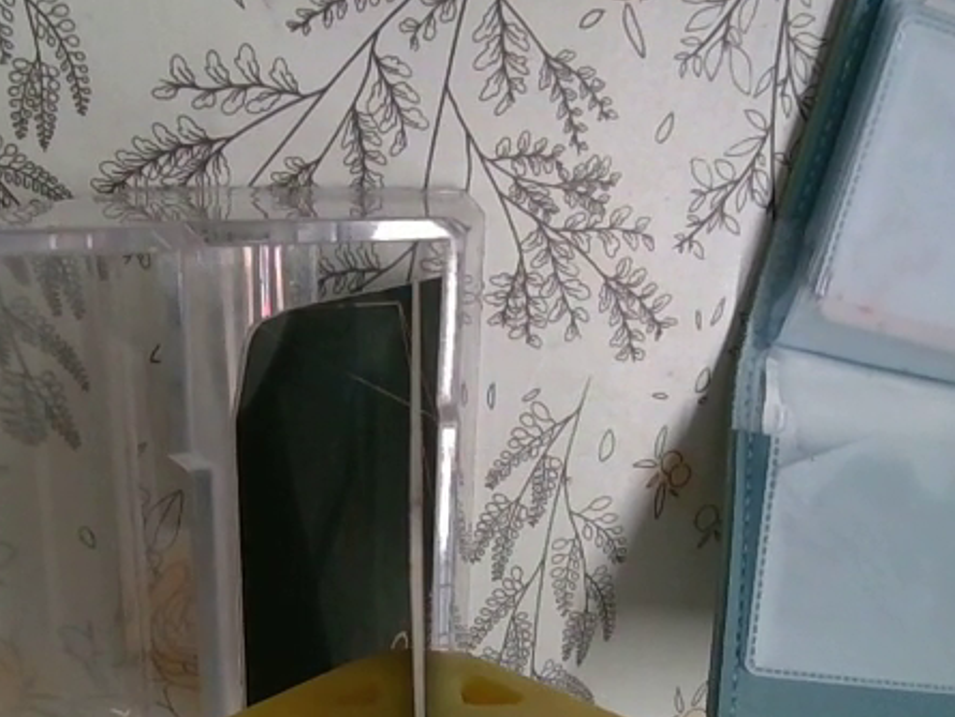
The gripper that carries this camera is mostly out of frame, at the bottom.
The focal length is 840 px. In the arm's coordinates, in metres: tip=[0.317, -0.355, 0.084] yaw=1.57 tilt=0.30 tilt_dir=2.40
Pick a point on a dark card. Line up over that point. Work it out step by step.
Dark card: at (327, 514)
Going straight down, the gripper lands at: (363, 540)
Gap right in the image ≈ -0.005 m
Gap up in the image ≈ 0.004 m
Image right, in the arm's axes = (cos(yaw), sin(yaw)) = (cos(1.57), sin(1.57)) = (0.001, 1.000)
Image up, in the arm's axes = (-sin(yaw), cos(yaw)) = (-1.000, 0.001)
Move = gap right × image right + gap up × image up = -0.005 × (0.001, 1.000) + 0.004 × (-1.000, 0.001) = (-0.004, -0.005) m
Target = tip + move = (0.317, -0.355) + (-0.004, -0.005) = (0.313, -0.360) m
Length of the move = √((-0.004)² + (-0.005)²) = 0.006 m
Lined up before the move (within 0.02 m)? 0.006 < 0.02, so yes
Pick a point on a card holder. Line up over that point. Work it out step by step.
Card holder: at (913, 514)
Going straight down, the gripper lands at: (363, 540)
Gap right in the image ≈ 0.117 m
Gap up in the image ≈ -0.012 m, ignoring height (the point only appears above the landing spot because of the viewpoint)
Image right, in the arm's axes = (cos(yaw), sin(yaw)) = (cos(1.57), sin(1.57)) = (0.001, 1.000)
Image up, in the arm's axes = (-sin(yaw), cos(yaw)) = (-1.000, 0.001)
Move = gap right × image right + gap up × image up = 0.117 × (0.001, 1.000) + (-0.012) × (-1.000, 0.001) = (0.012, 0.117) m
Target = tip + move = (0.317, -0.355) + (0.012, 0.117) = (0.329, -0.238) m
Length of the move = √(0.012² + 0.117²) = 0.118 m
Lined up before the move (within 0.02 m)? 0.118 ≥ 0.02, so no
